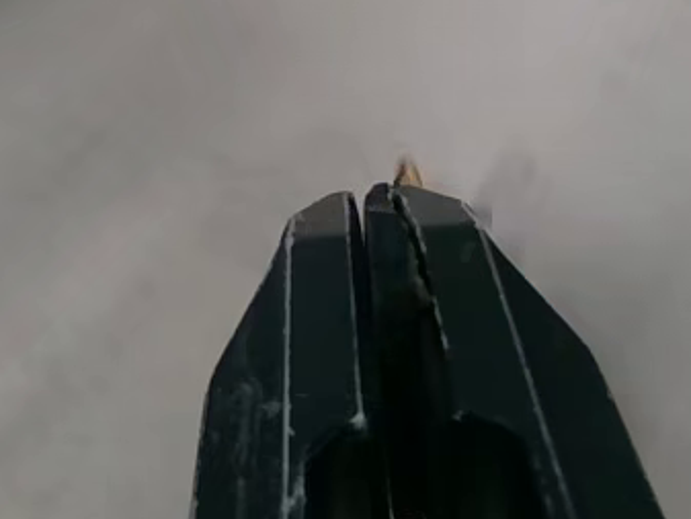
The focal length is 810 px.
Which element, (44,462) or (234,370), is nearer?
(234,370)

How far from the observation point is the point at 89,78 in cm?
16.5

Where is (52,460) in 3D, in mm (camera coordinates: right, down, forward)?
(-48, 33, 133)

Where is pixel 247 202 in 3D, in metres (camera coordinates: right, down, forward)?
(-0.019, -0.011, 0.154)

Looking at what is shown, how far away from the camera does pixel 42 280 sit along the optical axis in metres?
0.146

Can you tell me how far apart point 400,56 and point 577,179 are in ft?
0.145

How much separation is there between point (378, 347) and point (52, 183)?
0.336ft

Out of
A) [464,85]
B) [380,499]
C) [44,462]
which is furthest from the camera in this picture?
[464,85]

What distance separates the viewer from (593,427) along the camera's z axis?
0.064 metres

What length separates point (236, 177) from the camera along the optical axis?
156 millimetres

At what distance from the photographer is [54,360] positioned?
5.51 inches

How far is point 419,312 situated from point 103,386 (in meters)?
0.082

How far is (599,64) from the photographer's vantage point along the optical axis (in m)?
0.171

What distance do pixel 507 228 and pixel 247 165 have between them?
5.1 cm

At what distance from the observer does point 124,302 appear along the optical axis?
0.475 feet

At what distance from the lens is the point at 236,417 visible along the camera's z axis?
0.064m

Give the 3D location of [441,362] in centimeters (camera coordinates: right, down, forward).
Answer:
(0.8, 0.8, 6.8)

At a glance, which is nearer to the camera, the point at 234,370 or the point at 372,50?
the point at 234,370

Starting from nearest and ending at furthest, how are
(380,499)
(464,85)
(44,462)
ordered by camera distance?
(380,499), (44,462), (464,85)

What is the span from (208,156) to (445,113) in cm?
4.9

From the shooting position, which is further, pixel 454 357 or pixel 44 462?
pixel 44 462

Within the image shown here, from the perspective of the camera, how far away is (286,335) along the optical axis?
2.74 inches
